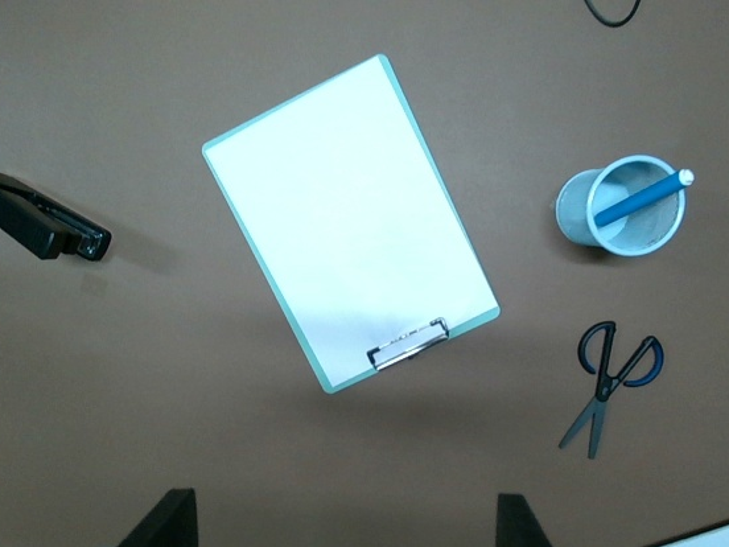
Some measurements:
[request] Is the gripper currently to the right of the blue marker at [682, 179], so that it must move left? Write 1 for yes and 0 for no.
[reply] 0
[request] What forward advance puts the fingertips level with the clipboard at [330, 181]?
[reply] 41.4 cm
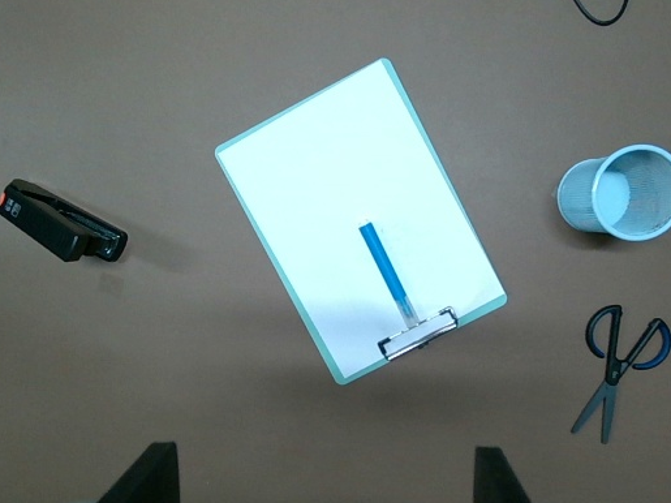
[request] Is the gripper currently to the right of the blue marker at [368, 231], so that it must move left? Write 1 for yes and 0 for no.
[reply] 0
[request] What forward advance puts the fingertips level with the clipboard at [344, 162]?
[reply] 42.4 cm
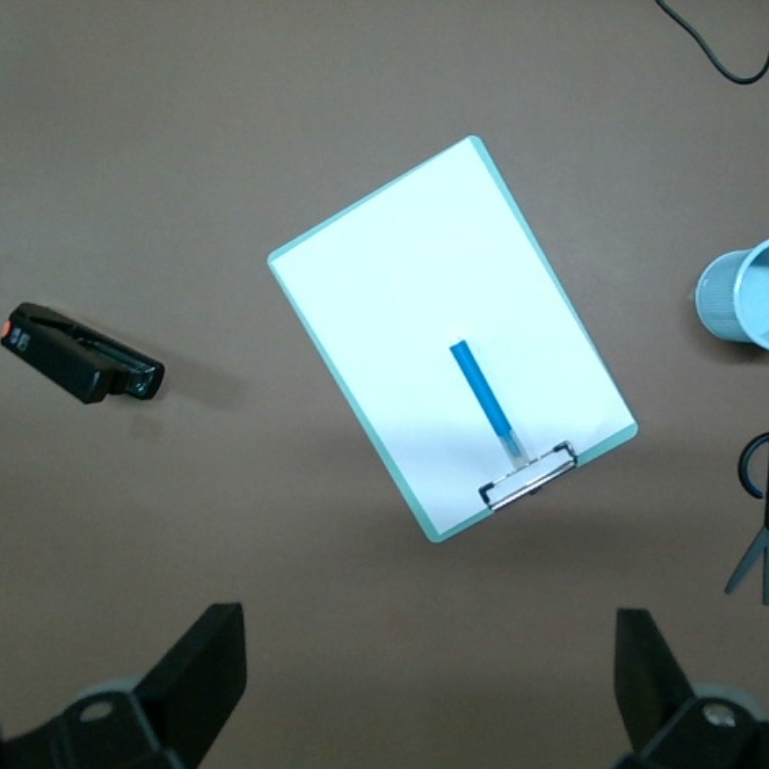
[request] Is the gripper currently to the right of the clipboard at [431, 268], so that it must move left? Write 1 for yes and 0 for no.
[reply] 1
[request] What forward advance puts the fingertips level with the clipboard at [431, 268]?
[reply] 42.8 cm
